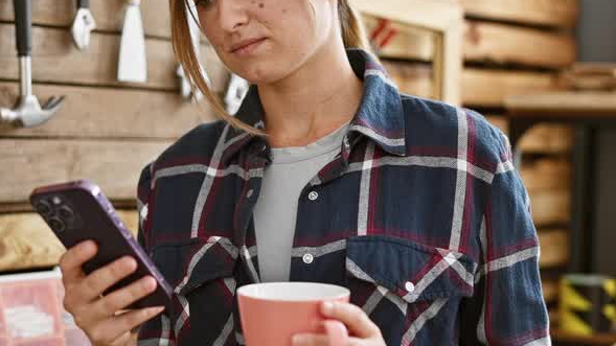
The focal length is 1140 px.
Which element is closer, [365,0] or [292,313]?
[292,313]

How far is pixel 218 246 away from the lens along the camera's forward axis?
4.59 ft

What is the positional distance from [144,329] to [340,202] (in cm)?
32

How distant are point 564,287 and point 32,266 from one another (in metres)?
1.79

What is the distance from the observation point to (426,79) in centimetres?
309

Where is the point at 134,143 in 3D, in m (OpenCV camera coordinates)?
(-0.32, -0.05, 2.12)

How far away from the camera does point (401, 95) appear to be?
1.46 m

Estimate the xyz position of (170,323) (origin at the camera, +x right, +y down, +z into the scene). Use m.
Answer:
(-0.18, 0.19, 1.46)

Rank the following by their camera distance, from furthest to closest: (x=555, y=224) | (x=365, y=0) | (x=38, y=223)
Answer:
(x=555, y=224) → (x=365, y=0) → (x=38, y=223)

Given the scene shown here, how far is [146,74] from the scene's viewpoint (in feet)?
7.00

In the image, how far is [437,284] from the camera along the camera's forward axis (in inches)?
52.6

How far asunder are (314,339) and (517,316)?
351mm

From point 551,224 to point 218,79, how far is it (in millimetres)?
1708

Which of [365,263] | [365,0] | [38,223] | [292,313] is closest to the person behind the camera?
[292,313]

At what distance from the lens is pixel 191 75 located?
1486mm

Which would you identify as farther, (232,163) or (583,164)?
(583,164)

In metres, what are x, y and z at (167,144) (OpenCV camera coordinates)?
(-0.27, -0.05, 2.18)

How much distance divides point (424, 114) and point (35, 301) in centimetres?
83

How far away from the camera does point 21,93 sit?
1.91m

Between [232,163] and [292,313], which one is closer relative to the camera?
[292,313]

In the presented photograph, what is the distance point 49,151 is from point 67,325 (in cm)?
31

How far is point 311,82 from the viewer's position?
143 centimetres

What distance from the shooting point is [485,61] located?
134 inches
